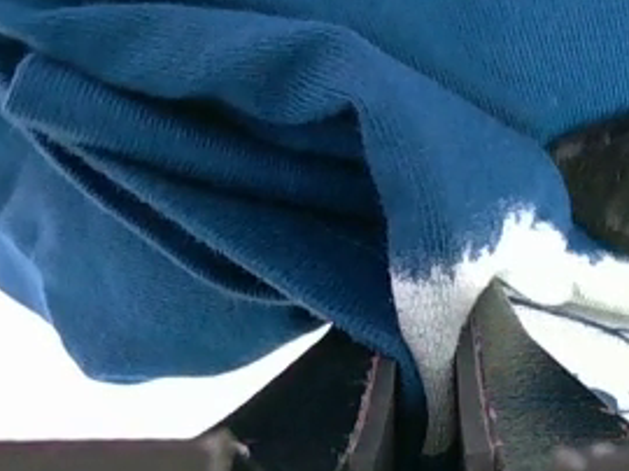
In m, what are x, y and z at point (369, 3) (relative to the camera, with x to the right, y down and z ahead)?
(0.006, -0.030, 0.118)

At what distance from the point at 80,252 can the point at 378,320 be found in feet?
0.183

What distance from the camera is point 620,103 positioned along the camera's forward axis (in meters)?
0.125

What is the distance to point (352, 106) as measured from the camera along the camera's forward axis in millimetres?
105

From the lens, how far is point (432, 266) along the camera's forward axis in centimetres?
10.3

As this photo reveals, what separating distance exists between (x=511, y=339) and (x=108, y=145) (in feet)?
0.181

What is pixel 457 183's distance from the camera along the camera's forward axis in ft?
0.344

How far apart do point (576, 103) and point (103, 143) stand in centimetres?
6.3

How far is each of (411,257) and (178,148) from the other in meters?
0.034

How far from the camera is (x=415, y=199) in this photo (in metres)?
0.102

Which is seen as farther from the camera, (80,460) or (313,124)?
(313,124)

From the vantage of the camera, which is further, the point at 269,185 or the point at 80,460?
the point at 269,185

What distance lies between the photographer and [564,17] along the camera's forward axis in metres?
0.120

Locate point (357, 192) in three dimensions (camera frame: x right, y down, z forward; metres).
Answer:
(0.005, -0.006, 0.117)

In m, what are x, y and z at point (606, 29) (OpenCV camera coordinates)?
(0.039, -0.028, 0.121)

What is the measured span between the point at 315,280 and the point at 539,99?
4.0 centimetres

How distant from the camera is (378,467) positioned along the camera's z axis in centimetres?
7.4

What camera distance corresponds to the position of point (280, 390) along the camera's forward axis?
3.69 inches

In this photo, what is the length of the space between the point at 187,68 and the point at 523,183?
4.4 cm

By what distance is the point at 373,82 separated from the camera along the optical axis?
10.4cm
